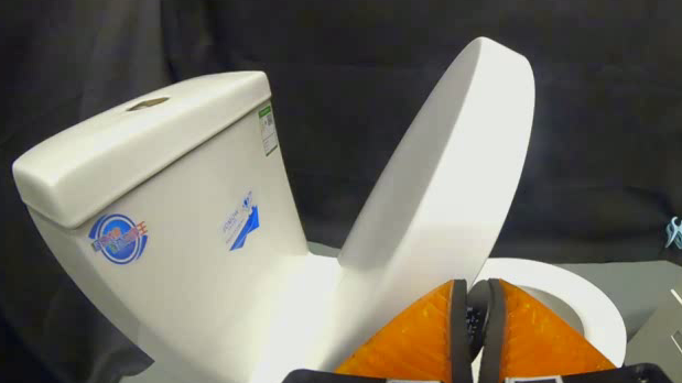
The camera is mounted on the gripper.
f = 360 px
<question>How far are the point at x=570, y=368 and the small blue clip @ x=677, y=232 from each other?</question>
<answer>158.1 cm</answer>
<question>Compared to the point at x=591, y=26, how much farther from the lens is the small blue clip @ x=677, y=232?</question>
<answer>29.7 cm</answer>
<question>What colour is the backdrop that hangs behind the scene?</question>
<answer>Black</answer>
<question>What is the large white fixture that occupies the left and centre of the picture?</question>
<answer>Toilet</answer>
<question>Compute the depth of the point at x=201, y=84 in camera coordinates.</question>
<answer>40.0 cm</answer>
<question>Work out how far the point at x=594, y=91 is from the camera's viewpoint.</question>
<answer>80.1 cm</answer>
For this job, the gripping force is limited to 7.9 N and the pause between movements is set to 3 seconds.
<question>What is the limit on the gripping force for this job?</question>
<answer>The gripping force is limited to 7.9 N.</answer>
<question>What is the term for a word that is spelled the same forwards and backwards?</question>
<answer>Such a word is called a palindrome.</answer>
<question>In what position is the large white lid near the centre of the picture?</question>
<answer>Raised and open</answer>
